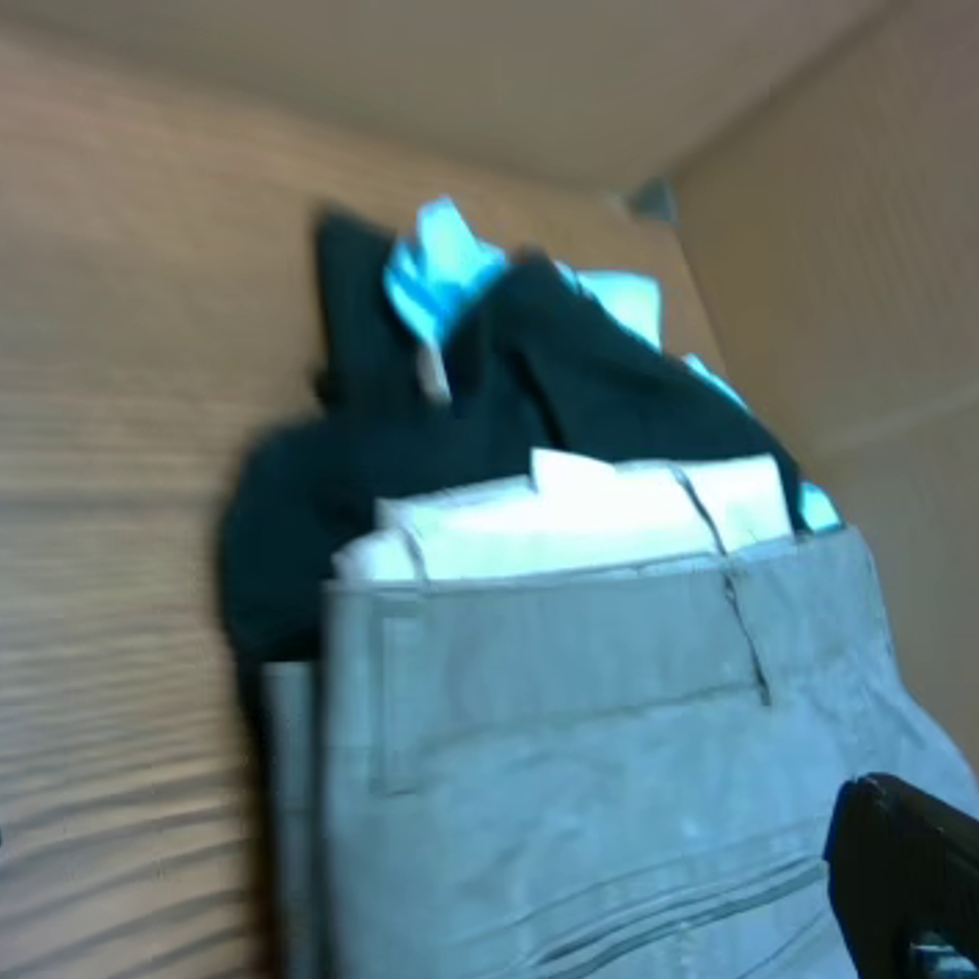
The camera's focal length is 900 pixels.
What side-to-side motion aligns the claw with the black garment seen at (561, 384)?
right by 57 millimetres

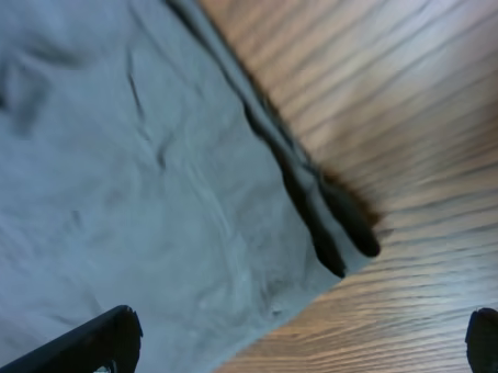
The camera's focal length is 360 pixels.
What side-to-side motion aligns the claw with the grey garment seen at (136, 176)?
left by 112 millimetres

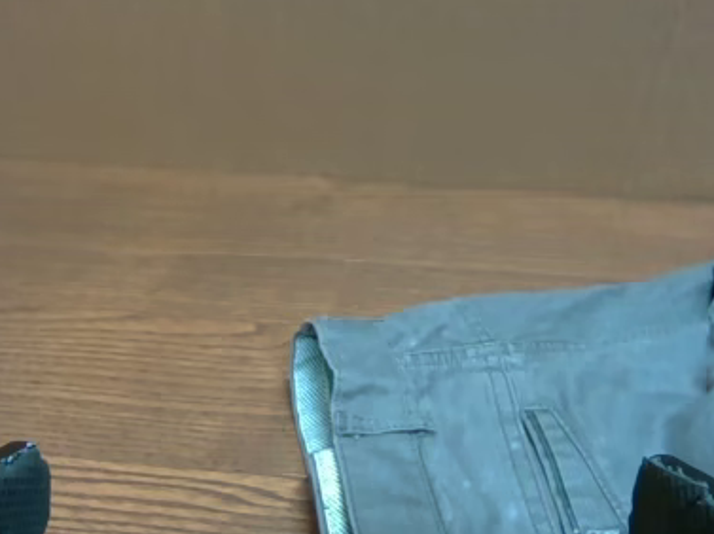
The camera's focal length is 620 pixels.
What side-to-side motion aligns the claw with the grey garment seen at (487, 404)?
right by 75 millimetres

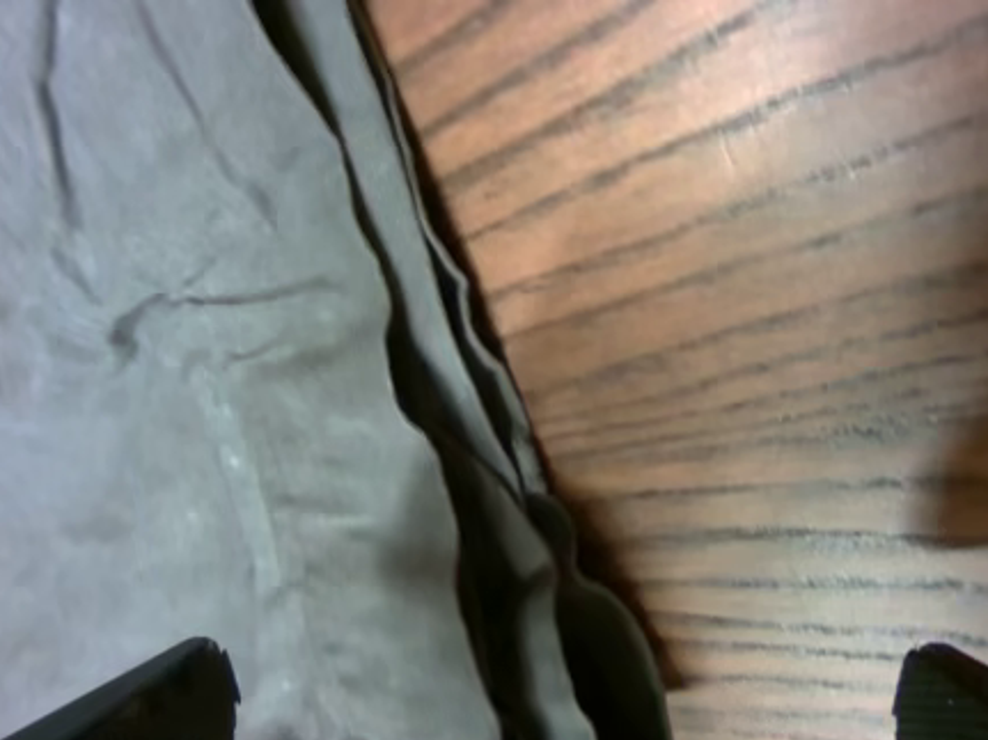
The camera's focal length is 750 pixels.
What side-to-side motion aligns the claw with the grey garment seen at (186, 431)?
left by 82 millimetres

